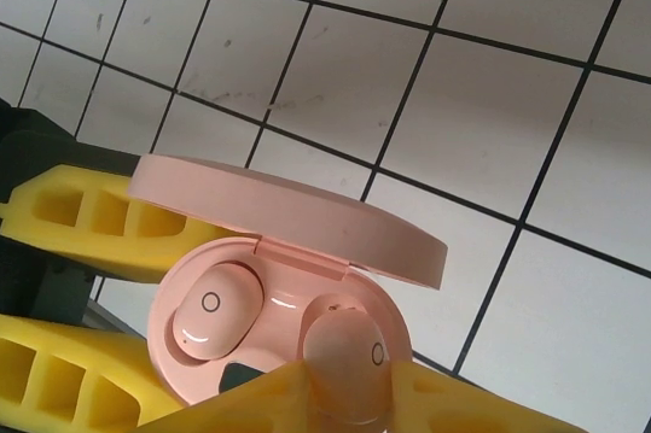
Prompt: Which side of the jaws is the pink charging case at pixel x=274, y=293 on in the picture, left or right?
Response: left

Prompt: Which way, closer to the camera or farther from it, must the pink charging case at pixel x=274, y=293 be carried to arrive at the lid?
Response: closer

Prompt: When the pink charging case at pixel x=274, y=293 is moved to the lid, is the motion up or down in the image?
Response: up

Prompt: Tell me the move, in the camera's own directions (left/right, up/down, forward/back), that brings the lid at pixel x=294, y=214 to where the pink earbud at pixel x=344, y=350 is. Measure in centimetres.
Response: 0.7 centimeters to the right; 2.4 centimeters down; 1.6 centimeters forward

